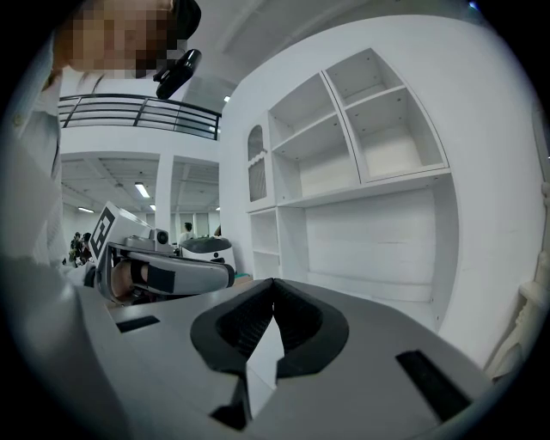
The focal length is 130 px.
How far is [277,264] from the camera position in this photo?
0.969m

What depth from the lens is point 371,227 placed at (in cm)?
54.4

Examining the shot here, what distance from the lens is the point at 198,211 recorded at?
13.921 feet

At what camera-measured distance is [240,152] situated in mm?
1508

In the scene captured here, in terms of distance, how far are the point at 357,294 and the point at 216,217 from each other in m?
4.919

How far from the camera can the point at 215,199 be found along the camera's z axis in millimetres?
4377

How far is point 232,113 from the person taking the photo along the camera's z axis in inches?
70.67

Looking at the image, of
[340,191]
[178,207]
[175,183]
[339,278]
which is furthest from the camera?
[178,207]

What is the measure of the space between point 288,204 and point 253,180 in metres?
0.315

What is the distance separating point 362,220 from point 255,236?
2.125 ft

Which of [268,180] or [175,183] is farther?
[175,183]

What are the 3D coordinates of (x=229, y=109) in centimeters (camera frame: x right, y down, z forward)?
(-86.3, -200.4, 193.4)

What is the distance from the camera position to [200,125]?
205.4 centimetres

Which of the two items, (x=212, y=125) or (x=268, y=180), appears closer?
(x=268, y=180)

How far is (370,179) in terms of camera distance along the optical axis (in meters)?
0.352

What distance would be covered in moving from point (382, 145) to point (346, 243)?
531mm

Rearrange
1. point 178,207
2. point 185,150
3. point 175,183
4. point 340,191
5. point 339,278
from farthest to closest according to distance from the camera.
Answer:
1. point 178,207
2. point 175,183
3. point 185,150
4. point 339,278
5. point 340,191

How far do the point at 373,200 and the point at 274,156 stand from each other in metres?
0.564

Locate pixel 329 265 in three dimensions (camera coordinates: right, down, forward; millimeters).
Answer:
(315, 284, 701)

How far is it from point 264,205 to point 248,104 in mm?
1591

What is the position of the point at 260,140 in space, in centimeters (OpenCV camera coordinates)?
(-9.3, -48.7, 75.2)

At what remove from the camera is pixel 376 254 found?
52.0 cm

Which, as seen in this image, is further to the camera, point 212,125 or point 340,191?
point 212,125
